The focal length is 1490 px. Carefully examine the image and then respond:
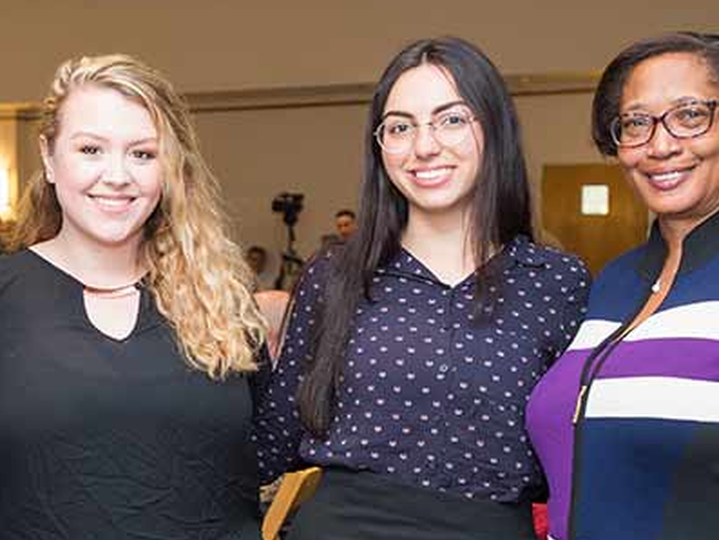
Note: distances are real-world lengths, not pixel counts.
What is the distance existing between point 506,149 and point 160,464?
75cm

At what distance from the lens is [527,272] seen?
238 centimetres

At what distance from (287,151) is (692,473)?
14411 millimetres

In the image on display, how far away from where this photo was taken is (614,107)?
2.24 m

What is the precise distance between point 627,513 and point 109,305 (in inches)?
32.7

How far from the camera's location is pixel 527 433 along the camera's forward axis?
225cm

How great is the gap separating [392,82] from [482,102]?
15cm

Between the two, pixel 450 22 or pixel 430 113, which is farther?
pixel 450 22

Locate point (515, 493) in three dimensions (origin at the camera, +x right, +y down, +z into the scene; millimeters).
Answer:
(233, 337, 2246)

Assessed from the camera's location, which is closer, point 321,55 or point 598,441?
point 598,441

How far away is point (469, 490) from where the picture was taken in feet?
7.32

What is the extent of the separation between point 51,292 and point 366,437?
0.53 metres

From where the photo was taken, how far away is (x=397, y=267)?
2.42m

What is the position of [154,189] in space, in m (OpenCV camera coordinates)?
(-0.32, -0.12, 2.30)

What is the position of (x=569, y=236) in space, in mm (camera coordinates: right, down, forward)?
(2104, -325, 15324)

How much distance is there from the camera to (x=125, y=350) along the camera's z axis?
2.21 metres

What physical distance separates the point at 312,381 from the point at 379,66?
11.7 meters

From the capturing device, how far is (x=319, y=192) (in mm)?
16183

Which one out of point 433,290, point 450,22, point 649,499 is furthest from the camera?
point 450,22

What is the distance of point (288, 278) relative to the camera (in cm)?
1483

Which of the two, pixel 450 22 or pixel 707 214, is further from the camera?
pixel 450 22

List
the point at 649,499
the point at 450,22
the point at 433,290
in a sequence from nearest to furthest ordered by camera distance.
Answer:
the point at 649,499 → the point at 433,290 → the point at 450,22

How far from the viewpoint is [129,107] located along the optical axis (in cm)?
227
